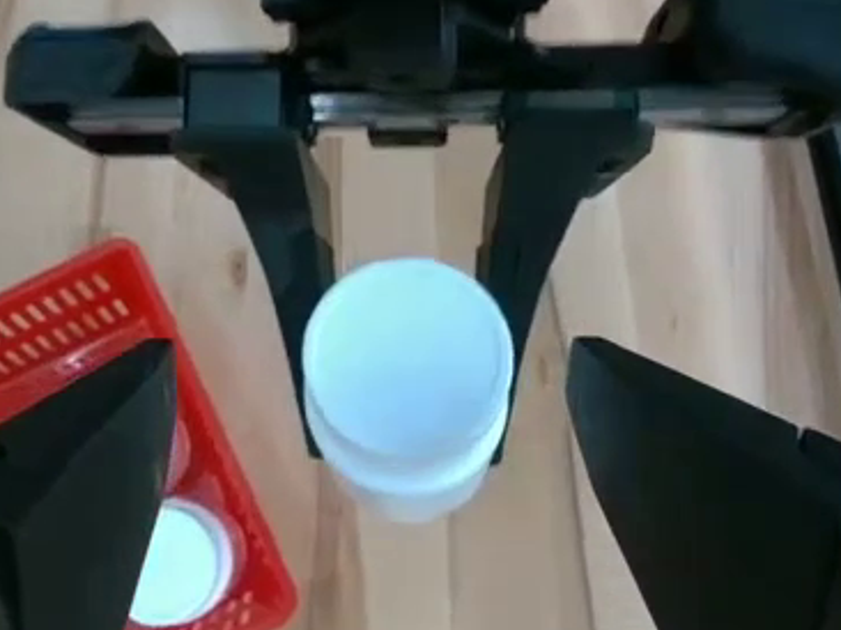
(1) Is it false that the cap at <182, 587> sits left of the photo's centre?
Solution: No.
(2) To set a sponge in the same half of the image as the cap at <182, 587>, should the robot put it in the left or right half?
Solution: Left.
